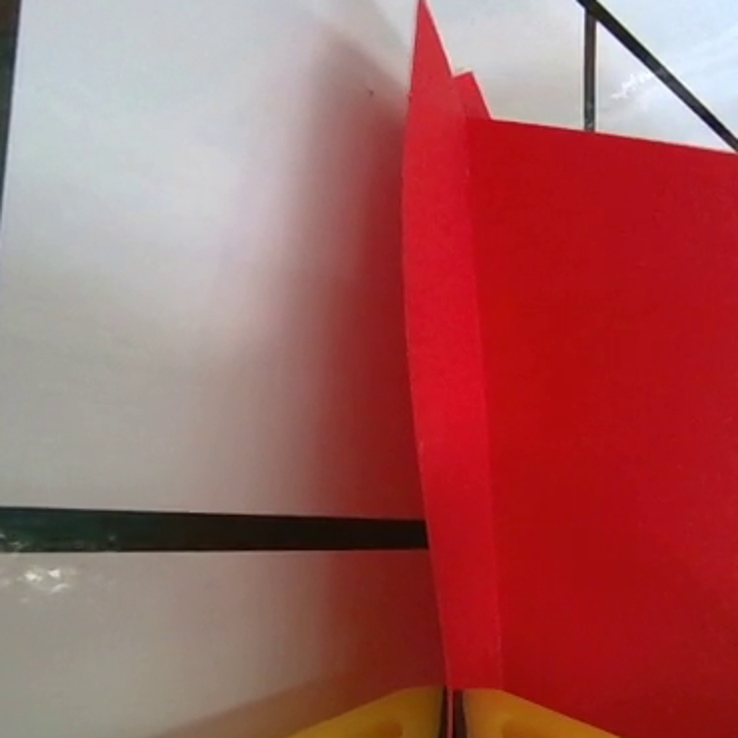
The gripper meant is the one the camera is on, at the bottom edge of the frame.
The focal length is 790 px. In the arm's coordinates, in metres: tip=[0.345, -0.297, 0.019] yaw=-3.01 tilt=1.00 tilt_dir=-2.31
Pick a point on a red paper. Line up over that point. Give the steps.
Red paper: pixel (705, 455)
Going straight down, the gripper lands at: (387, 710)
Offset right in the image ≈ 0.025 m
Offset up in the image ≈ 0.033 m
Image right, in the arm's axes = (cos(yaw), sin(yaw)) = (cos(-3.01), sin(-3.01)) = (-0.991, -0.131)
Image up, in the arm's axes = (-sin(yaw), cos(yaw)) = (0.131, -0.991)
Move = offset right × image right + offset up × image up = 0.025 × (-0.991, -0.131) + 0.033 × (0.131, -0.991) = (-0.020, -0.036) m
Target = tip + move = (0.345, -0.297) + (-0.020, -0.036) = (0.325, -0.333) m
Length of the move = √((-0.020)² + (-0.036)²) = 0.041 m
Lined up before moving (within 0.02 m)? 0.041 ≥ 0.02, so no
